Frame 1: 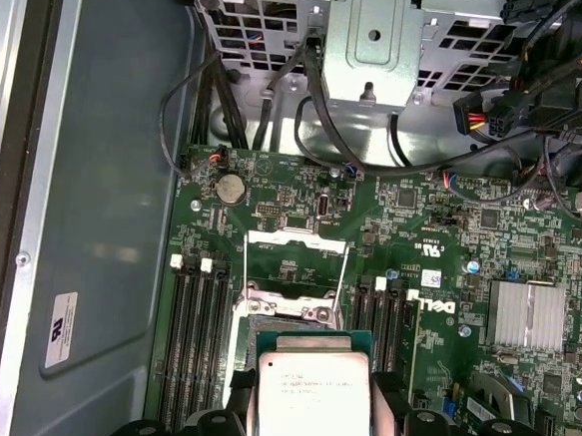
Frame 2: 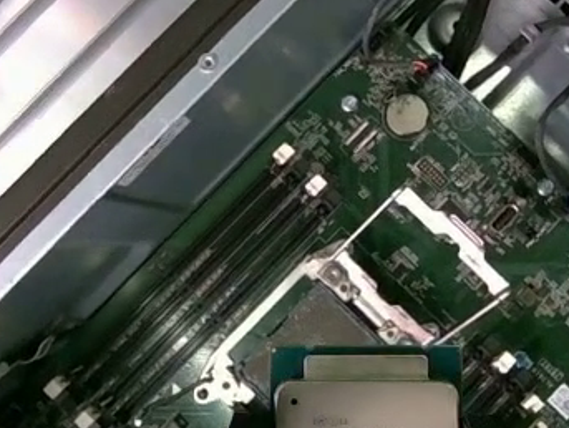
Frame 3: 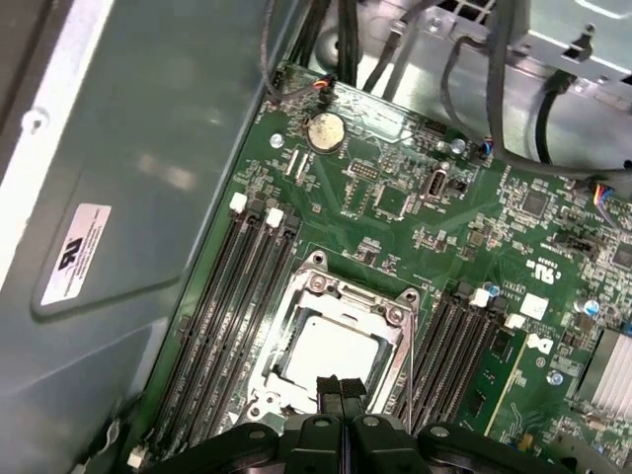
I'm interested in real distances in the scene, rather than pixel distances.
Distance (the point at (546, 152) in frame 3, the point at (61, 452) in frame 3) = 28.0 centimetres.
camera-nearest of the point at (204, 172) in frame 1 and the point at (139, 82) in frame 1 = The point at (139, 82) in frame 1.
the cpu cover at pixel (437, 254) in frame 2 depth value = 30.7 centimetres.
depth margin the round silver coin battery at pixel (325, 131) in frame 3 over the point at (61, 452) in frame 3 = 5.0 centimetres.
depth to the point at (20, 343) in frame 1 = 12.7 centimetres.
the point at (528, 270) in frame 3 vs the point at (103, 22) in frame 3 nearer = The point at (103, 22) in frame 3.
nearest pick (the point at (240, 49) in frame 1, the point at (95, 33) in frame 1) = The point at (95, 33) in frame 1.
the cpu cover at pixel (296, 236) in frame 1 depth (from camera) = 27.6 centimetres.
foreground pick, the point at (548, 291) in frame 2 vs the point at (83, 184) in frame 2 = The point at (83, 184) in frame 2.
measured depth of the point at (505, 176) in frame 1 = 28.8 centimetres.
